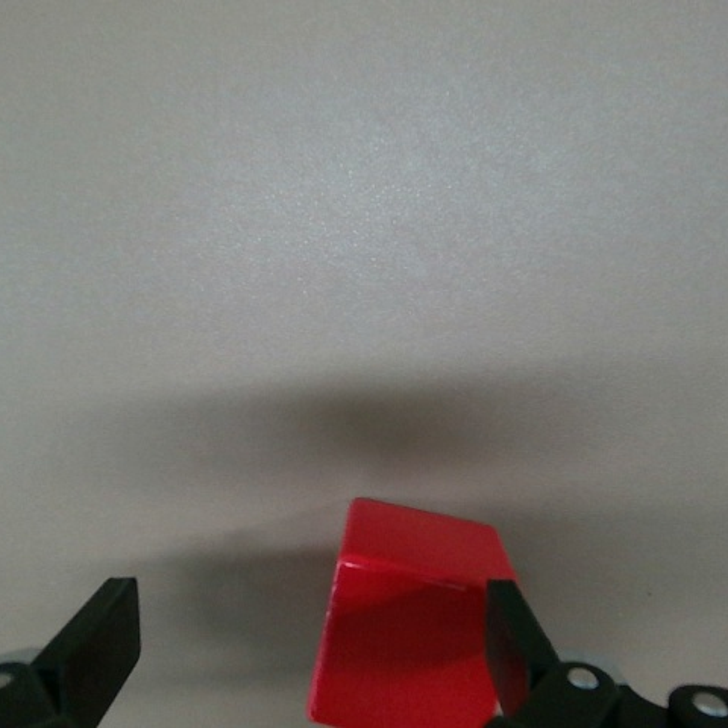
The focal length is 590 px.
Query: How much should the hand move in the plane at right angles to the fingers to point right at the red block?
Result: right: 2.4 cm / down: 1.3 cm
